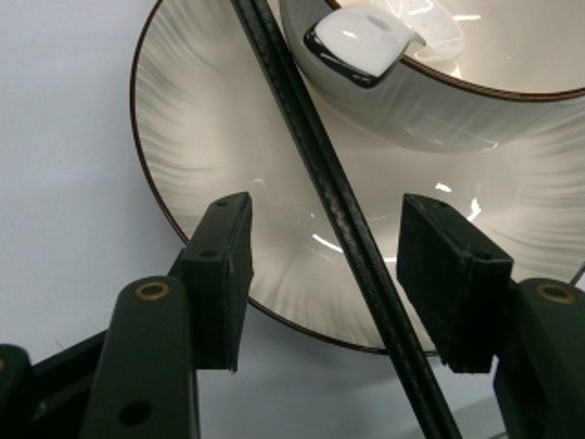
> I need to know which of the saucer located at (202, 156) and the black chopsticks located at (329, 192) is farther from the camera.
The saucer
> What is the depth value of the point at (57, 326)? Report lengths in centimeters.
13.4 cm
> depth of the point at (562, 121)
Report lengths in centimeters.
16.6 cm
> Is the point at (223, 416) farther from the camera than the point at (410, 160)? (Y/N)
N
> Tell me the distance between the camera and the point at (46, 202). Report lengths in centimeters.
14.6 cm
> Give the depth of the point at (81, 90) relative to the camera. Report lengths in centimeters.
16.3 cm
> How far away from the viewer does the point at (308, 399) sit? Report lengths in centimeters.
13.9 cm
> How far off is the saucer located at (202, 156) from the black chopsticks located at (329, 192)? Report lengths in centimeters.
6.4 cm
